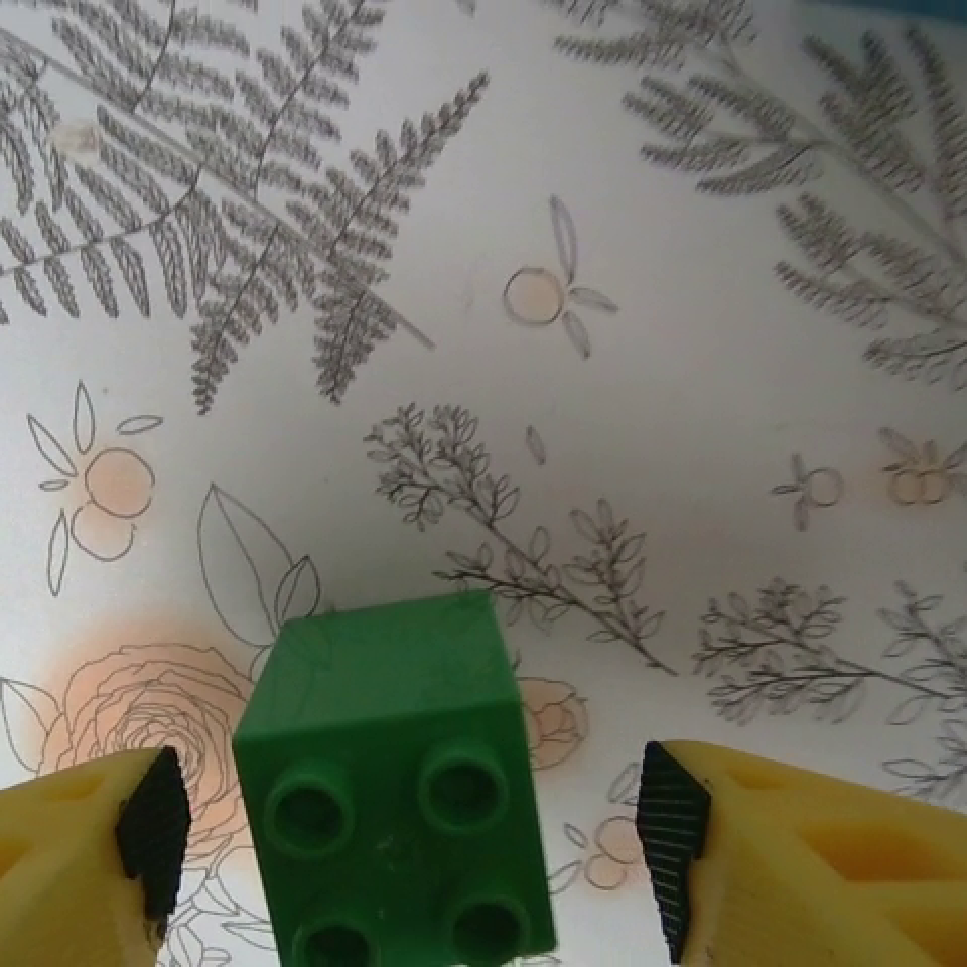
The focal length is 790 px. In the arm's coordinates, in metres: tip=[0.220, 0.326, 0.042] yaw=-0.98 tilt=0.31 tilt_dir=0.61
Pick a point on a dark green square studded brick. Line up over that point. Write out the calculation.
Dark green square studded brick: pixel (387, 788)
Where the gripper would land: (414, 782)
Offset right in the image ≈ -0.003 m
Offset up in the image ≈ 0.003 m
Image right, in the arm's axes = (cos(yaw), sin(yaw)) = (cos(-0.98), sin(-0.98)) = (0.557, -0.830)
Image up, in the arm's axes = (-sin(yaw), cos(yaw)) = (0.830, 0.557)
Move = offset right * image right + offset up * image up = -0.003 * (0.557, -0.830) + 0.003 * (0.830, 0.557) = (0.001, 0.004) m
New position = tip + move = (0.220, 0.326) + (0.001, 0.004) = (0.221, 0.330) m
Length of the move = sqrt(0.001^2 + 0.004^2) = 0.004 m
Lined up already (within 0.02 m)? 0.004 < 0.02, so yes
